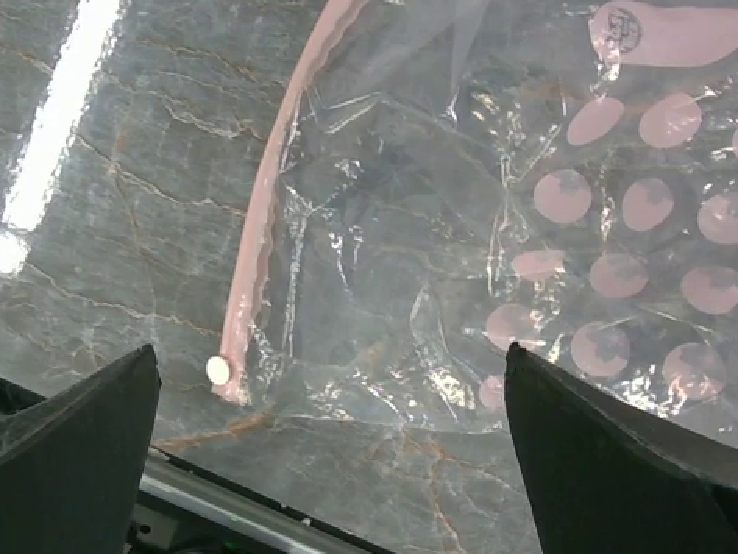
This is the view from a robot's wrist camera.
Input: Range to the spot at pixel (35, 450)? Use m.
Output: 0.09
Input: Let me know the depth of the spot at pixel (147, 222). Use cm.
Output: 31
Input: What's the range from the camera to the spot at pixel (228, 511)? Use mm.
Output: 359
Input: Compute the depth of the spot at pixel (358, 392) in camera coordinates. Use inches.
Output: 14
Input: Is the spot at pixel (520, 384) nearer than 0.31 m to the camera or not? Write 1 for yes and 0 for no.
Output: 1
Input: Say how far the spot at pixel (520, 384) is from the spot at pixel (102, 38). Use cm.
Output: 26
